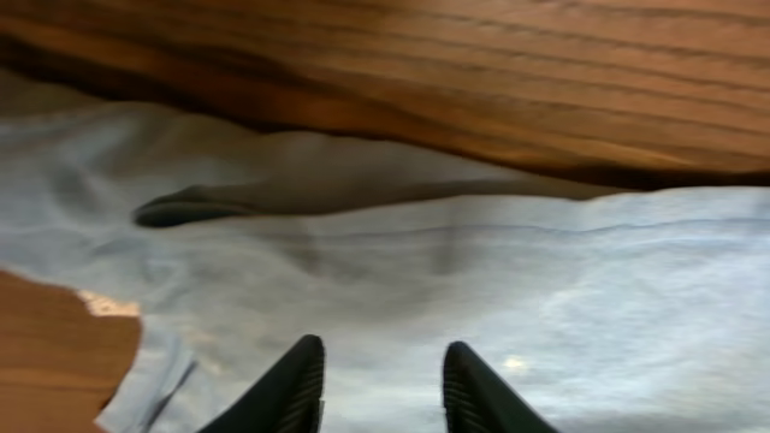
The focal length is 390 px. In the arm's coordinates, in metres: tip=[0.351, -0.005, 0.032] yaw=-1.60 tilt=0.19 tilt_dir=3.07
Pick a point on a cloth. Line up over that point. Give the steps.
Cloth: at (277, 236)
Going straight down, the gripper lands at: (384, 285)
Offset right in the image ~ -0.028 m
Offset up in the image ~ 0.020 m
Image right, in the arm's axes = (cos(yaw), sin(yaw)) = (cos(-1.60), sin(-1.60)) = (-0.029, -1.000)
Image up, in the arm's axes = (-sin(yaw), cos(yaw)) = (1.000, -0.029)
Move = offset right * image right + offset up * image up = -0.028 * (-0.029, -1.000) + 0.020 * (1.000, -0.029) = (0.021, 0.027) m
Goal = tip + move = (0.351, -0.005) + (0.021, 0.027) = (0.372, 0.022) m
Length of the move = sqrt(0.021**2 + 0.027**2) = 0.034 m
Lined up before moving (within 0.02 m)? 0.034 >= 0.02, so no
